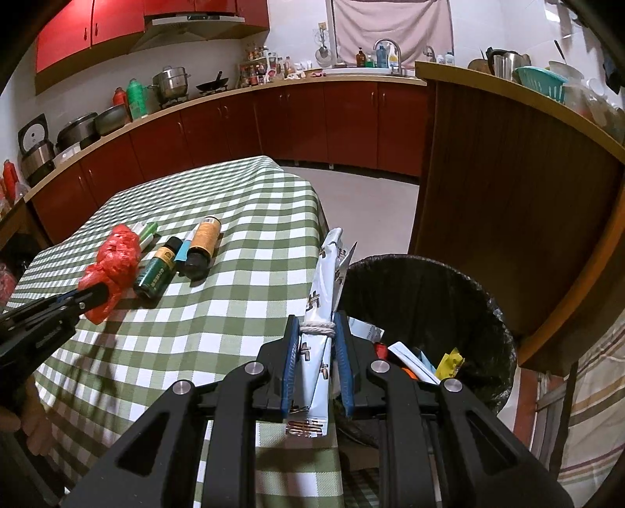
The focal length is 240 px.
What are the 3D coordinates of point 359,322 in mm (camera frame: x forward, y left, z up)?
(260, -49, -67)

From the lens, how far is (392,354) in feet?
0.881

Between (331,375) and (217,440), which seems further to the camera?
(331,375)

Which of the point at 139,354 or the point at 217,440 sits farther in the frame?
the point at 139,354

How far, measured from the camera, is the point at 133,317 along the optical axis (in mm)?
166

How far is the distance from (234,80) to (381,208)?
6.476 feet

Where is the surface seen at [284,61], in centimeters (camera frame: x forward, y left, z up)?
(165.1, 29.3, 189.7)

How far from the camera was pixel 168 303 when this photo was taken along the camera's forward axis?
0.580ft

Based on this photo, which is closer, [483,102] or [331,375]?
[331,375]

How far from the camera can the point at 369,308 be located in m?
0.298

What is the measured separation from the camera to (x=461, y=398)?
0.058 meters

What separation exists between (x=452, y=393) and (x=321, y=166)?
81.21 inches

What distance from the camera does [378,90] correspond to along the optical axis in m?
1.234

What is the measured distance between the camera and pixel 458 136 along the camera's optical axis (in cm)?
39.5

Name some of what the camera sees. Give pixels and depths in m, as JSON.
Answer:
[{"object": "wooden counter", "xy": [508, 188], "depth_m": 0.396}, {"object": "black-lined bin", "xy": [430, 297], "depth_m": 0.279}]

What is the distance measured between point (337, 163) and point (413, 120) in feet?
2.285

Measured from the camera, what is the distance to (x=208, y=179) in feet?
1.394

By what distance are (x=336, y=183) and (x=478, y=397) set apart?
1676 millimetres
